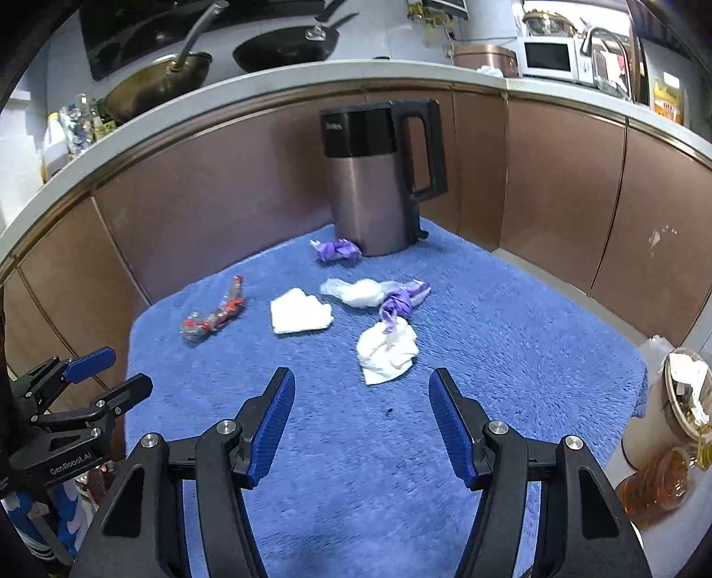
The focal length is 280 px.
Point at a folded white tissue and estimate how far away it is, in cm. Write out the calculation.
Location: (301, 316)
Edge pixels: (270, 313), (331, 306)
Size in pixels = √((331 - 270)² + (313 - 306)²) = 61 px
Actual size ≈ 7.8 cm
Distance = focal length × actual size / size in pixels = 280 × 7.8 / 61 = 35.8 cm
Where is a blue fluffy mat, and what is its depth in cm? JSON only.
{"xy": [490, 356], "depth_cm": 25.9}
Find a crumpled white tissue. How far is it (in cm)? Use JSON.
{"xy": [387, 351], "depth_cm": 26.2}
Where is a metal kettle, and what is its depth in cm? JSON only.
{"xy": [378, 178], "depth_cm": 36.3}
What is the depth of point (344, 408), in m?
0.24
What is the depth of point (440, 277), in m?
0.37
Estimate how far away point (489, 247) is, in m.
1.01
